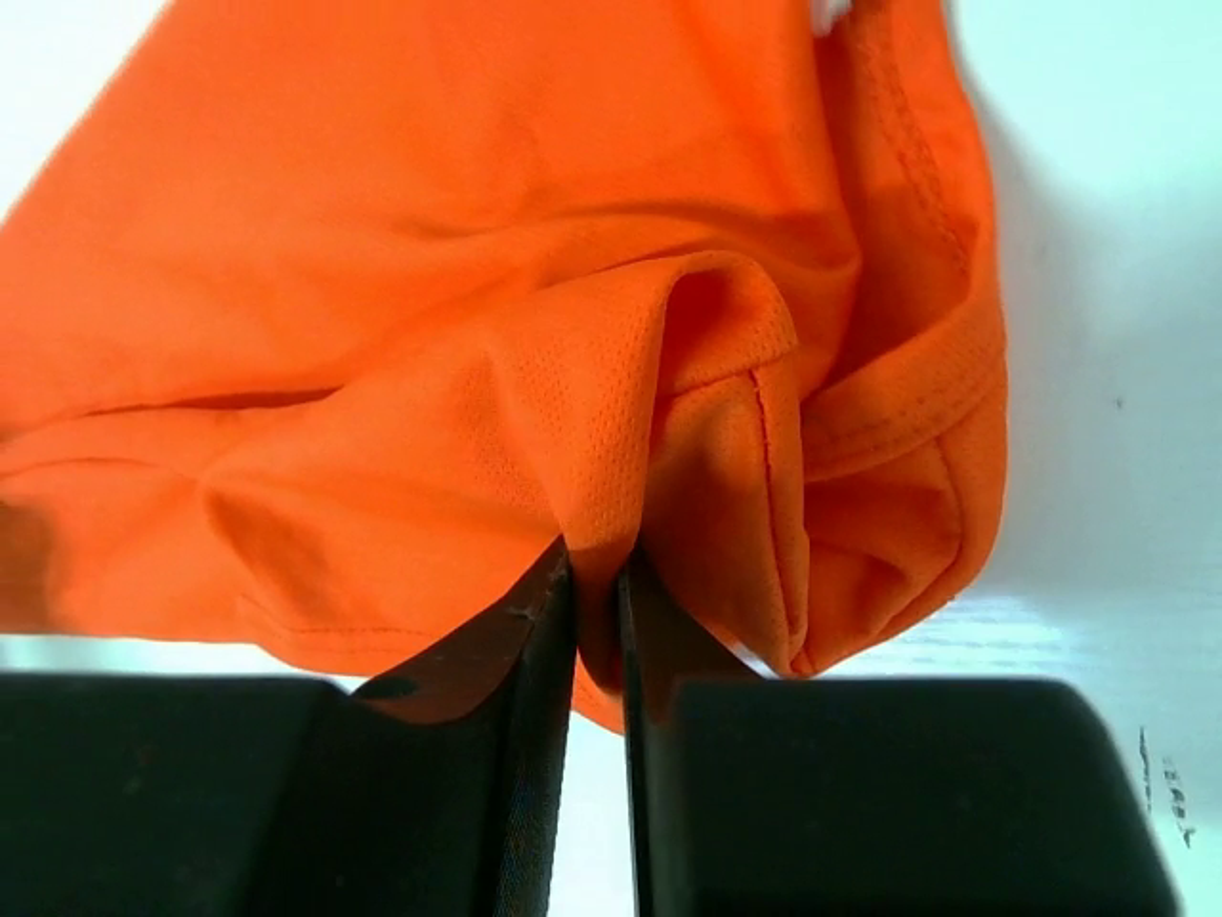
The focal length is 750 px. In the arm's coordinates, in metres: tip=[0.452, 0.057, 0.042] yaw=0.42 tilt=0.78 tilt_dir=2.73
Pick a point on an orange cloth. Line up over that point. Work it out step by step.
Orange cloth: at (392, 291)
Spot straight below the gripper: (654, 515)
Offset right in the picture ≈ -0.071 m
Offset up in the picture ≈ 0.045 m
Picture right, in the arm's axes = (cos(yaw), sin(yaw)) = (cos(0.42), sin(0.42)) = (0.913, 0.408)
Picture up, in the arm's axes = (-sin(yaw), cos(yaw)) = (-0.408, 0.913)
Move = offset right × picture right + offset up × picture up = -0.071 × (0.913, 0.408) + 0.045 × (-0.408, 0.913) = (-0.083, 0.012) m
Goal = tip + move = (0.452, 0.057) + (-0.083, 0.012) = (0.369, 0.069) m
Length of the move = √((-0.083)² + 0.012²) = 0.084 m
Already lined up (within 0.02 m)? 0.084 ≥ 0.02, so no
